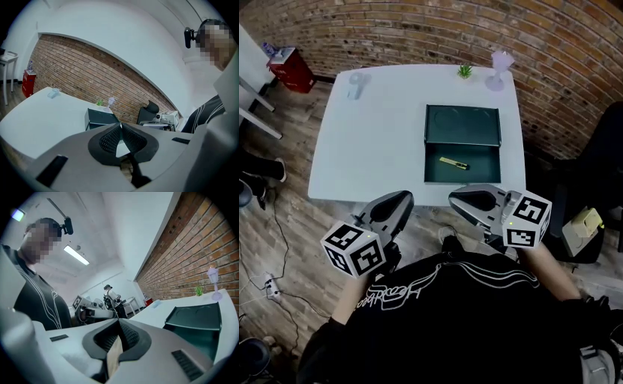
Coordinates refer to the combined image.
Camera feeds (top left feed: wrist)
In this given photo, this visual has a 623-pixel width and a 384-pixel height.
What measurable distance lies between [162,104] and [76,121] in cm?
155.5

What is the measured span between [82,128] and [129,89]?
77.9 centimetres

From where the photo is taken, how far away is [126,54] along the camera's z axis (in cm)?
64.6

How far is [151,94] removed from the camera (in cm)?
100.6

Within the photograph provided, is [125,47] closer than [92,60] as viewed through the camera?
Yes

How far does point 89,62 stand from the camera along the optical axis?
2.244 feet

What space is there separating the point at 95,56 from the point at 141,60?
66.8cm

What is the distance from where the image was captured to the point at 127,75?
839 mm

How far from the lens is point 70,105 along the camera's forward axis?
37.1cm

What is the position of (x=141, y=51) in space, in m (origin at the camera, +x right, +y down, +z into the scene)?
(0.317, -0.642, 0.671)

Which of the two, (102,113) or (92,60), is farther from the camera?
(92,60)

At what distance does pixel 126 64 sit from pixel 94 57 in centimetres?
47.5

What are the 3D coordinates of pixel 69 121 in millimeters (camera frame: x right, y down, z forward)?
(-299, 150, 252)

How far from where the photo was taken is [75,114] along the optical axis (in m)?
0.334

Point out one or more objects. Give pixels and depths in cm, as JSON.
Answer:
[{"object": "box", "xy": [98, 118], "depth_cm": 34.6}]

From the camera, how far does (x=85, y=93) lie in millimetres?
758

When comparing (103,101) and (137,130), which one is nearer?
(137,130)

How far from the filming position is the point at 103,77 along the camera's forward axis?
0.771 meters
